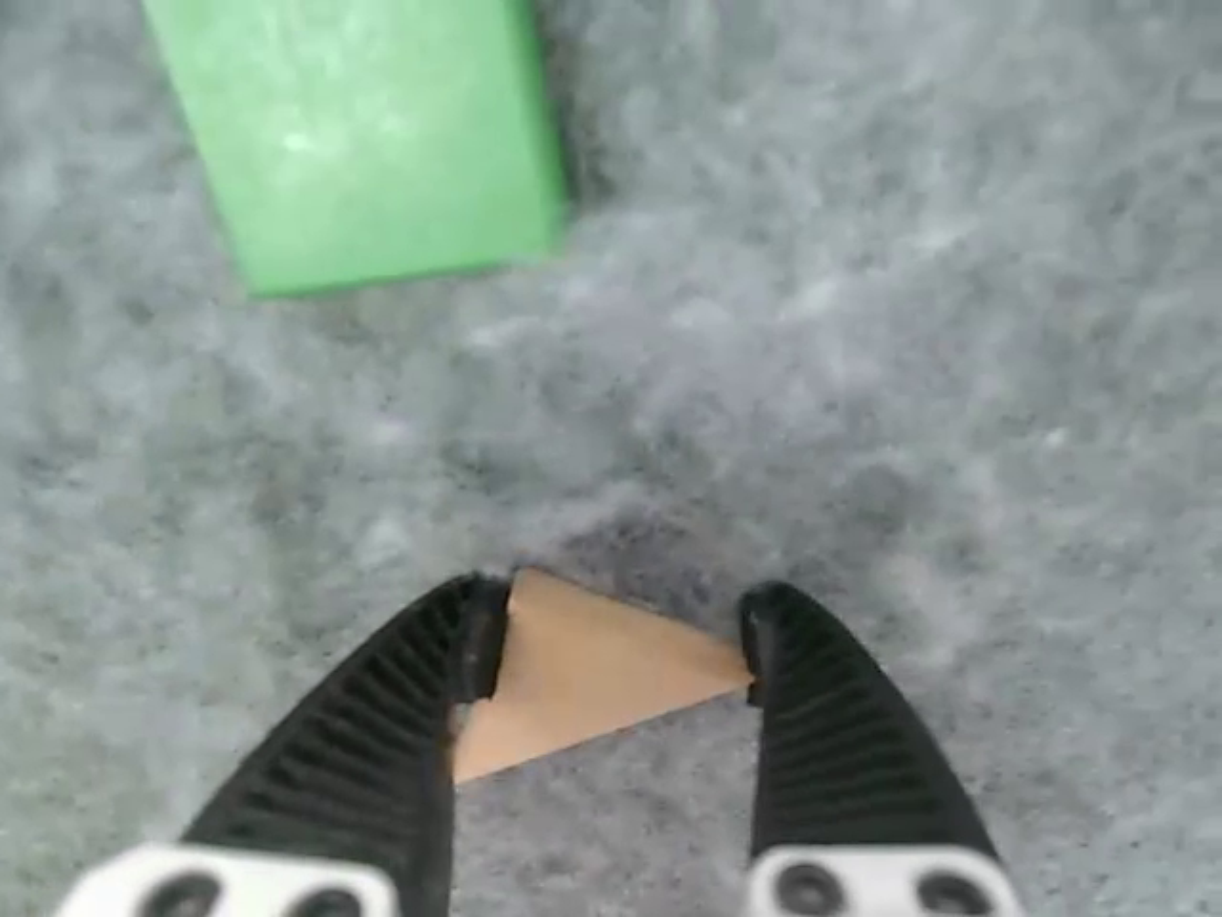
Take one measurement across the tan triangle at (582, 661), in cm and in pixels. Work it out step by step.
Actual size ≈ 2.2 cm
Endpoints: (553, 575), (606, 732)
Size in the image = sqrt((606 - 553)^2 + (732 - 575)^2) = 166 px
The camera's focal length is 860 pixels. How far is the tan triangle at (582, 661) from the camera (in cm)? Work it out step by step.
Distance = focal length * actual size / size in the image = 860 * 2.2 / 166 = 11.4 cm
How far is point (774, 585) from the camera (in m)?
0.121
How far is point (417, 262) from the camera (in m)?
0.090
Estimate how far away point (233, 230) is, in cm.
9.0
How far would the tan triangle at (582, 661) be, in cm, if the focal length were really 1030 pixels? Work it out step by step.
Distance = focal length * actual size / size in the image = 1030 * 2.2 / 166 = 13.7 cm
